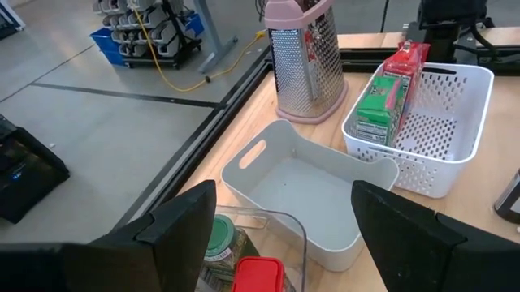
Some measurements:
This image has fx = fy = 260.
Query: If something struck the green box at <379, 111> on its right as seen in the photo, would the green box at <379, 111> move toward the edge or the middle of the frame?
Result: the middle
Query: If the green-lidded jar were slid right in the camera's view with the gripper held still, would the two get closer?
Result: yes
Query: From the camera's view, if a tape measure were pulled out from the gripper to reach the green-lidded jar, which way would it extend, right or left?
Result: left
